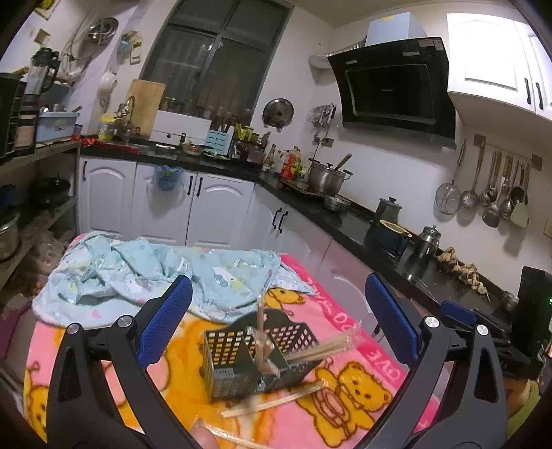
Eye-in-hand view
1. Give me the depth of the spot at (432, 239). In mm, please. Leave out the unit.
706
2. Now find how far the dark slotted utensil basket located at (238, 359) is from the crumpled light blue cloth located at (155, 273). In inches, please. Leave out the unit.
10.4
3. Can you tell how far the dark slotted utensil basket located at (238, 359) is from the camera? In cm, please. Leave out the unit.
29.6
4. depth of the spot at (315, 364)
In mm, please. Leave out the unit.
287
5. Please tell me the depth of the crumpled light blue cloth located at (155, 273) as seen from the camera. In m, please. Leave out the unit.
0.414
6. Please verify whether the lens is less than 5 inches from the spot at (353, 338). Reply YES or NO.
NO.
